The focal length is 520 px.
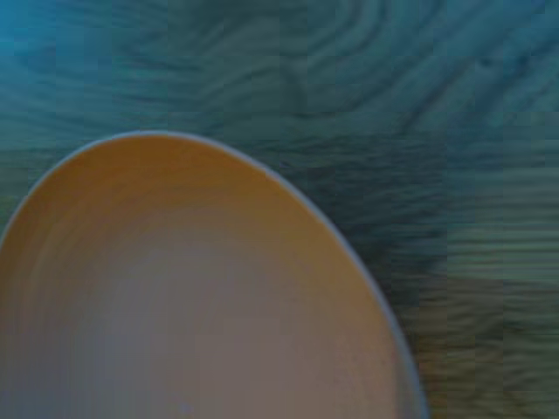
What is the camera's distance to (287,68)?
0.215m

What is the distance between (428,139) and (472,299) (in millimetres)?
60

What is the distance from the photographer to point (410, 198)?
0.639 ft

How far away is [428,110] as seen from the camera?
7.58 inches

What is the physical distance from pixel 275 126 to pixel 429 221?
7.3 centimetres

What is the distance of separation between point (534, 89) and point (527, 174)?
29 mm

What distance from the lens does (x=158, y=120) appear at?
0.240 m

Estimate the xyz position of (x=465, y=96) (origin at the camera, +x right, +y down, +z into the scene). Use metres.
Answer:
(0.064, -0.041, 0.188)

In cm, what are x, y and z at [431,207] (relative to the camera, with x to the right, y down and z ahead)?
(5.3, -0.2, 19.2)

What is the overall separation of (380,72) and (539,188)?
0.231 ft

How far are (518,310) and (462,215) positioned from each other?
1.46 inches

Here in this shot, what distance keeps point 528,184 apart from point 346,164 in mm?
65

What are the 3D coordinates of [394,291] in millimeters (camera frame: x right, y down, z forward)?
(40, 30, 196)

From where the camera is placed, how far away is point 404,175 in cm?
19.6

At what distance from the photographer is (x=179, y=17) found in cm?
23.7

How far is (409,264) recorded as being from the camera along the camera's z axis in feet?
0.638

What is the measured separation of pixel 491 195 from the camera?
0.184 metres

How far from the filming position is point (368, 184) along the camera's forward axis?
201 millimetres
